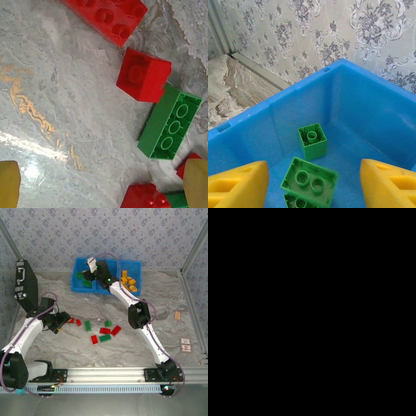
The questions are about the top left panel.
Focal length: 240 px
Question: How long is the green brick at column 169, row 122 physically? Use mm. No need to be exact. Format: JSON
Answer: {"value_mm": 64}

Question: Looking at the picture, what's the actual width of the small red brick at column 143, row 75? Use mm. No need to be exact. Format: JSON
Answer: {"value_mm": 36}

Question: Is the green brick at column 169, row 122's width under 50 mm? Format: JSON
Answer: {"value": true}

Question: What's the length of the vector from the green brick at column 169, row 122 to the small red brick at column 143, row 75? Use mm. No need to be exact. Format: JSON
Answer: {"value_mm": 64}

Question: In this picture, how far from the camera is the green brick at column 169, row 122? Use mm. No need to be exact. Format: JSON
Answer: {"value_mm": 211}

